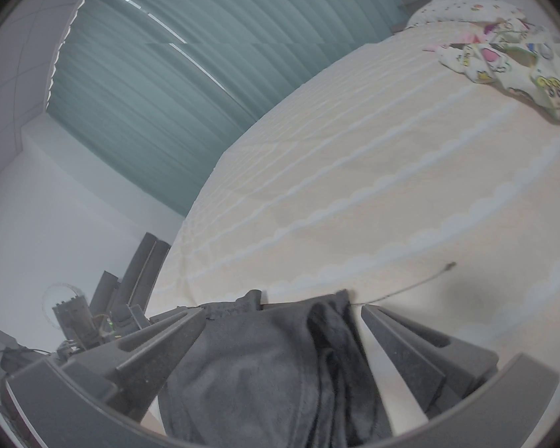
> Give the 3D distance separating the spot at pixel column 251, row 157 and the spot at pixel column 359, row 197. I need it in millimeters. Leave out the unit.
467
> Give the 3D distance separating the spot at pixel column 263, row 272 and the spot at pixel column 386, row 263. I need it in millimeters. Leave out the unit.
140
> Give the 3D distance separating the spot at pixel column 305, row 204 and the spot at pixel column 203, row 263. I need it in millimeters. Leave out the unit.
250
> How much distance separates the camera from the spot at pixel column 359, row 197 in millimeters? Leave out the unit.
173
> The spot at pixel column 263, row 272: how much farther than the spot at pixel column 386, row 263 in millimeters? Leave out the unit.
90
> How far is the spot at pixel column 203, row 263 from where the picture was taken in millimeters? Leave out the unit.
340
